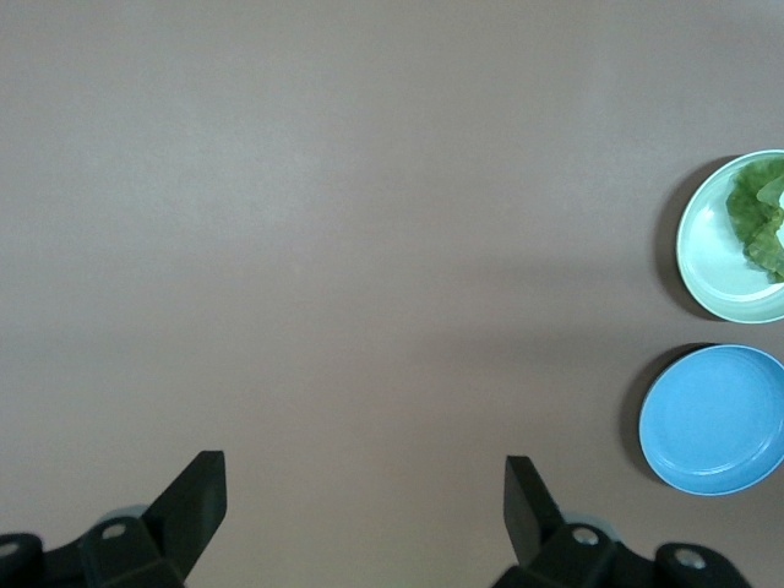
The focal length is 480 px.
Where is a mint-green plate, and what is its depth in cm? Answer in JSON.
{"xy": [711, 260], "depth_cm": 56.2}
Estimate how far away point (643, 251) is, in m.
0.57
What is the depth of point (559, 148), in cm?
54.5
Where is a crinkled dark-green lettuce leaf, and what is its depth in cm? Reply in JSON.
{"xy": [758, 212], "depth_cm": 54.5}
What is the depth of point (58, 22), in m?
0.52
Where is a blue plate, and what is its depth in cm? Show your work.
Location: (717, 419)
Opposite edges: (711, 346), (711, 495)
Size in pixels = 495 - 346 = 149 px
Actual size: about 19.3 cm
Distance = focal length * actual size / size in pixels = 480 * 19.3 / 149 = 62.2 cm
